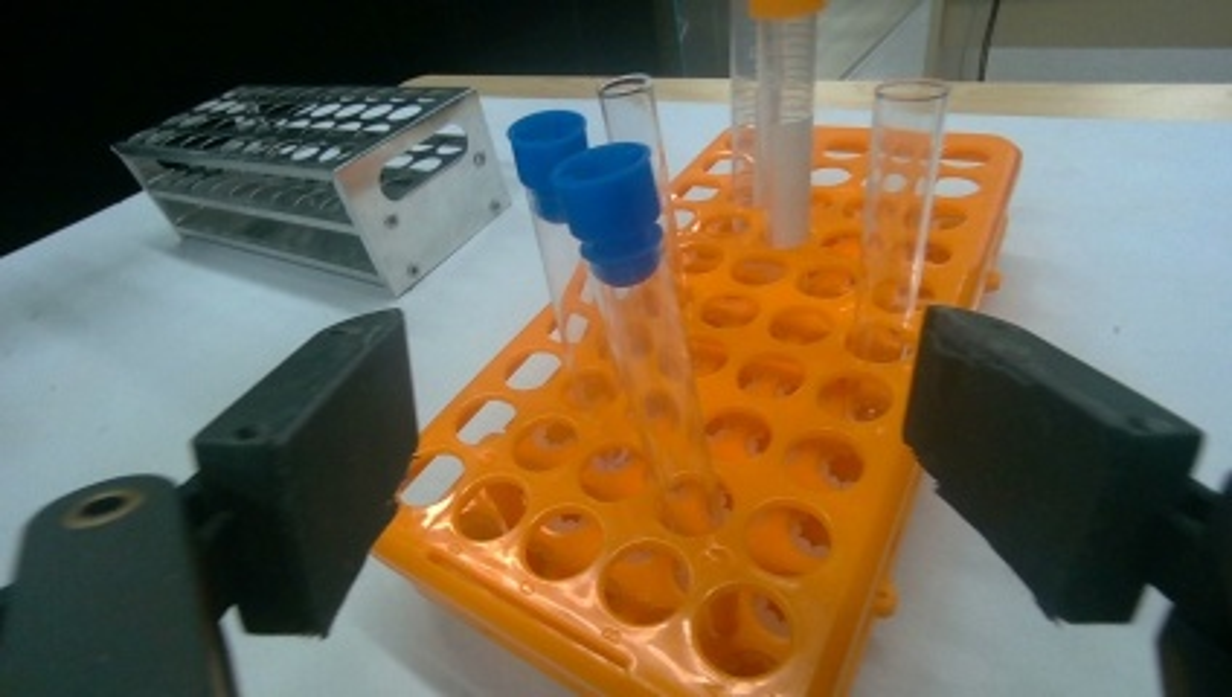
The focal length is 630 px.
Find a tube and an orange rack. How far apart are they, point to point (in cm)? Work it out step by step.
Tube: at (908, 108), depth ≈ 13.4 cm
Orange rack: at (649, 611), depth ≈ 13.3 cm
Offset in the image plane ≈ 12.0 cm
Depth offset = 13.4 - 13.3 = 0.1 cm
Distance = √(offset in the image plane² + depth offset²) = √(12.0² + 0.1²) = 12.0 cm
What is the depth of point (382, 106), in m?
0.353
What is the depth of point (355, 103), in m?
0.368
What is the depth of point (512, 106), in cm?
53.7
